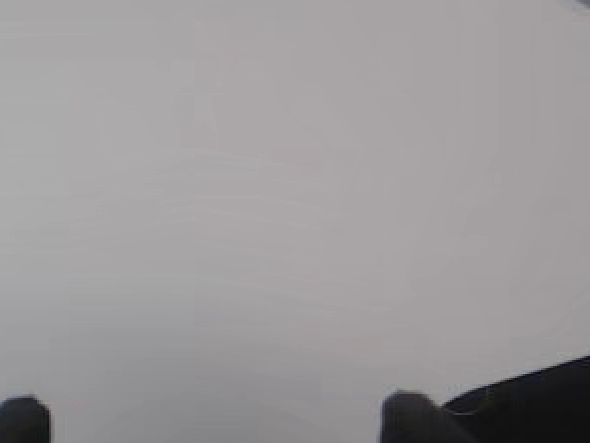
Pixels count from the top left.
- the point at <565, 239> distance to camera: 382 millimeters.
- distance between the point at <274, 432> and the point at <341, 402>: 27 millimeters.
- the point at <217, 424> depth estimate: 357 millimeters.
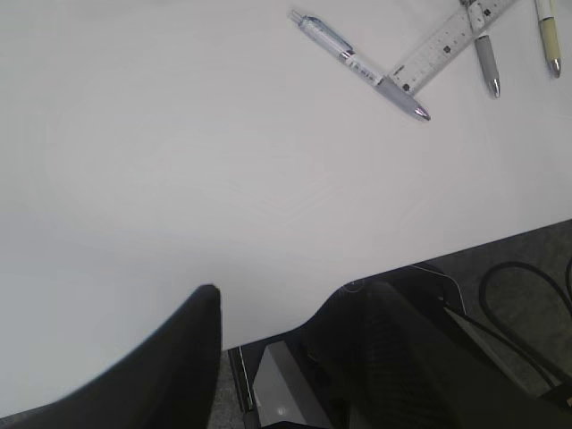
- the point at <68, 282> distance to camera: 332 millimeters.
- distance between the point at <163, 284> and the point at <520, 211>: 319 millimeters.
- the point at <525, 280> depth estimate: 1336 millimeters.
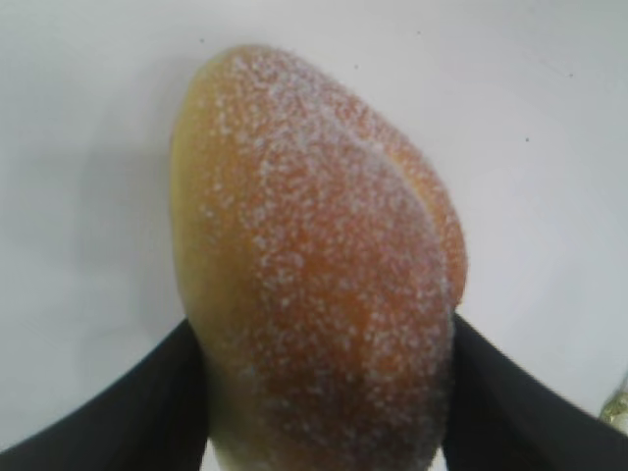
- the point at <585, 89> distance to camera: 170 millimeters.
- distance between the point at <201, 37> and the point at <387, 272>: 75 millimeters.
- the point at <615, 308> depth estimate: 204 millimeters.
